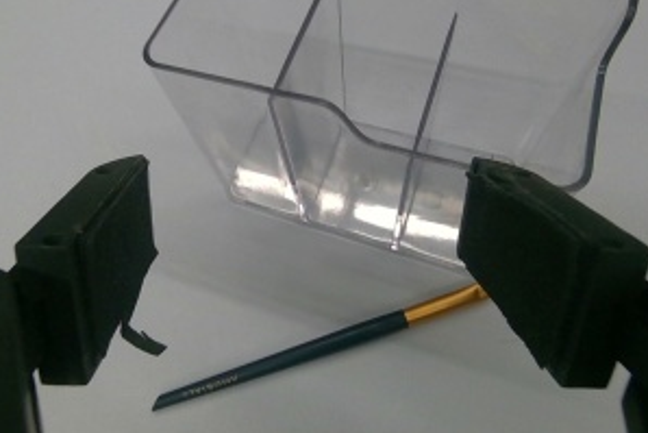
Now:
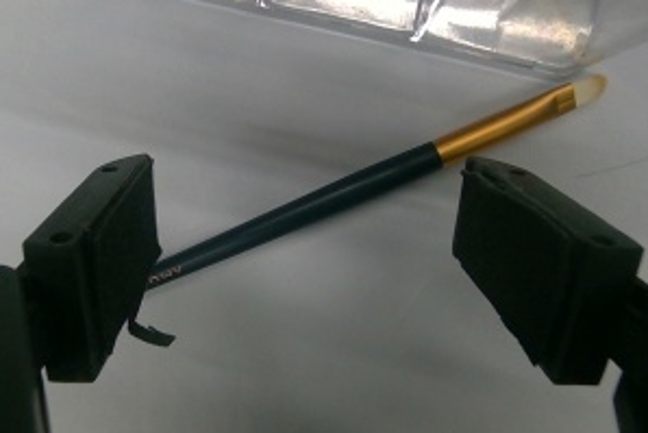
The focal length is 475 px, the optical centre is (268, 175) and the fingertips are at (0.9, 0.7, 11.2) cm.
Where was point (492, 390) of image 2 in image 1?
out of view
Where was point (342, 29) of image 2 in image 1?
[352, 238]
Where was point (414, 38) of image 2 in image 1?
[393, 247]
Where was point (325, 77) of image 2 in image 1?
[340, 265]
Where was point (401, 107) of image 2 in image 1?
[385, 287]
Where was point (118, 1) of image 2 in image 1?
[219, 209]
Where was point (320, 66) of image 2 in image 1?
[337, 258]
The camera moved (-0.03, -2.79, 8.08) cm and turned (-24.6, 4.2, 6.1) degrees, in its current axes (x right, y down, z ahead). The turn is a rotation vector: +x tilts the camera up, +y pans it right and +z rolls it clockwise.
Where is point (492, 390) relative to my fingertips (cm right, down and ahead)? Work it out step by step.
Match in image 1: out of view, so can't triangulate
Depth by eye ≈ 12.3 cm
Right of the camera = (x - centre x) * depth / focal length = (492 - 268) * 12.3 / 475 = 5.8 cm
Down from the camera = (y - centre y) * depth / focal length = (390 - 175) * 12.3 / 475 = 5.6 cm
From the fingertips = (right, down, depth) - fingertips = (5.8, 5.6, 12.3) - (0.9, 0.7, 11.2) = (4.9, 4.9, 1.1) cm
Would the fingertips close on that exact spot? no
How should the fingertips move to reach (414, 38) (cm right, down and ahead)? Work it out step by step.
Match in image 1: (393, 247)
Lens distortion: small
Corrected for the turn = (393, 247) rotated by (24.6, -4.2, -6.1) degrees = (355, 27)
Shift in x = 355 - 414 = -59 px
Pixels from centre = 355 - 268 = 87 px
Depth = (focal length * move right - pixels from centre * move ahead) / shift = (475 * (-0.03) - 87 * 8.08) / (-59) = (-14.25 - 702.96) / (-59) = -717.21 / (-59) = 12.2 cm
Right of the camera = (x - centre x) * depth / focal length = (414 - 268) * 12.2 / 475 = 3.7 cm
Down from the camera = (y - centre y) * depth / focal length = (38 - 175) * 12.2 / 475 = -3.5 cm
From the fingertips = (right, down, depth) - fingertips = (3.7, -3.5, 12.2) - (0.9, 0.7, 11.2) = (2.8, -4.2, 1.0) cm
Would the fingertips close on that exact spot? no
